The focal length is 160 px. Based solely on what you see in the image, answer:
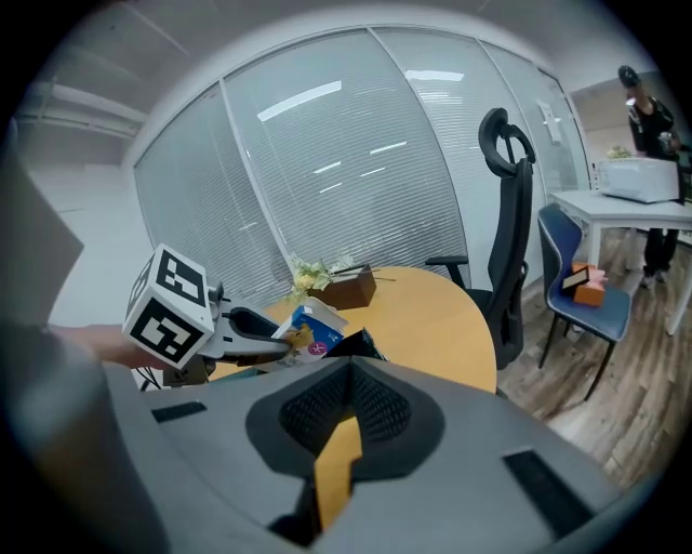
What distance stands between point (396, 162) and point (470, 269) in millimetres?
832

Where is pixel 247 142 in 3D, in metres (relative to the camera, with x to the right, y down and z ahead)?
(-0.605, -0.799, 0.710)

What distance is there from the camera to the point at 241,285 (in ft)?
3.170

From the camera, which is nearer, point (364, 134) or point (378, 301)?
point (378, 301)

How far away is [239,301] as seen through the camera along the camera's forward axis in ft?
0.694

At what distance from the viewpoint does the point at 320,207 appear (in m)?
0.856

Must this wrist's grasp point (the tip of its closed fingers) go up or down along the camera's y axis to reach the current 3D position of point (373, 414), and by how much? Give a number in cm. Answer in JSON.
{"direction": "down", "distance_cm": 2.5}

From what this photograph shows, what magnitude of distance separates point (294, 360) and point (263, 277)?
0.862m

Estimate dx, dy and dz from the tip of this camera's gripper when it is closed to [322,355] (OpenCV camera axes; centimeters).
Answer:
(-3.6, 7.5, 14.3)

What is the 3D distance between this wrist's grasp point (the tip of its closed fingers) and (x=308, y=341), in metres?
0.142

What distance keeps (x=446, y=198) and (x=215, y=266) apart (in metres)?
1.537

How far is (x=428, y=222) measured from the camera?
2.906ft

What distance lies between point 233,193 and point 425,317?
1.153 metres

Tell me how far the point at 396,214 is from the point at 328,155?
1.657 feet

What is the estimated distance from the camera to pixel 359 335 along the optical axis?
0.314m

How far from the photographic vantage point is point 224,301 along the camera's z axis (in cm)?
18.4

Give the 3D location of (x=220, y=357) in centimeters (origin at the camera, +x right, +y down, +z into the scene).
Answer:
(-12.4, 7.7, 12.3)

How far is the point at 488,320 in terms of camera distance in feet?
1.200

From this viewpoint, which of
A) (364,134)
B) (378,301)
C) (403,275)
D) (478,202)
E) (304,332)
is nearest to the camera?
(304,332)

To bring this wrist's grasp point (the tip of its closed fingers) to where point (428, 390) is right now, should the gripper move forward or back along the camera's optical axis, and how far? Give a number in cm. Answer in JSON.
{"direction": "back", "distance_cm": 4.6}

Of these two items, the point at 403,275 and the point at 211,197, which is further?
the point at 211,197

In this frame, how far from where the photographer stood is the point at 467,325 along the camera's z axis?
0.265 meters

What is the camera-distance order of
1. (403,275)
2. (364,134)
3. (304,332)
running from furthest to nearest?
(364,134) > (403,275) > (304,332)

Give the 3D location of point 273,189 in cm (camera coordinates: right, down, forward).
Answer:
(-43.1, -49.4, 81.4)

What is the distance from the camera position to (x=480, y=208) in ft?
2.744

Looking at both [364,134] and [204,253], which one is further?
[204,253]

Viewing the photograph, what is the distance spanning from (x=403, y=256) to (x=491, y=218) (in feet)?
2.253
